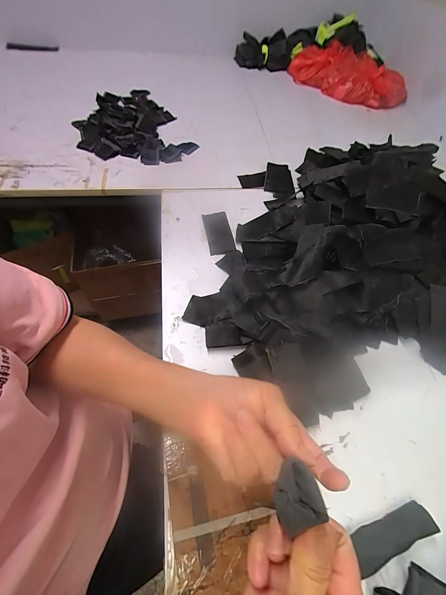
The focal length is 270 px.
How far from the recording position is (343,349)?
421 millimetres

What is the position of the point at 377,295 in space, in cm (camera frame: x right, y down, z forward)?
(26.4, -0.3, 46.0)

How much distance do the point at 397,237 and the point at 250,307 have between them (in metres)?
0.317

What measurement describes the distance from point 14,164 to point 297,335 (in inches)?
30.60

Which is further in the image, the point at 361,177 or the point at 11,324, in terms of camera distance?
the point at 361,177

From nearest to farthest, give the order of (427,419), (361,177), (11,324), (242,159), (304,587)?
(304,587), (11,324), (427,419), (361,177), (242,159)

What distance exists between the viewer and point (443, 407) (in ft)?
1.351

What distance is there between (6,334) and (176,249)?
35.6 centimetres

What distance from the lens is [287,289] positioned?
452mm

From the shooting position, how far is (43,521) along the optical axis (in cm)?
21.5

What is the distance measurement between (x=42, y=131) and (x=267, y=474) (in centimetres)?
101.1

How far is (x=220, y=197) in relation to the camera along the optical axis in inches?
25.34

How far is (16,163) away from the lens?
67.1cm

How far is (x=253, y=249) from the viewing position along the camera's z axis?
0.534 meters

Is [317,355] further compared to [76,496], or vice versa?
[317,355]

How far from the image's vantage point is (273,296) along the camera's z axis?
44.6cm

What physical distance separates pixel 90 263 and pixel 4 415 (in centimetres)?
81.3

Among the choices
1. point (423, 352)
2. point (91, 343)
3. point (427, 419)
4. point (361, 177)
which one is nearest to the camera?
point (91, 343)

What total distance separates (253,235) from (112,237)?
608 millimetres

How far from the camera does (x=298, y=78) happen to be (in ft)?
3.385

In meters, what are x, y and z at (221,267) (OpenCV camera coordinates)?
(-0.003, -0.059, 0.522)

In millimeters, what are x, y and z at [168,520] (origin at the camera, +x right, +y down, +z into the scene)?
(-64, 260, 315)

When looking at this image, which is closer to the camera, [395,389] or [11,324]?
[11,324]
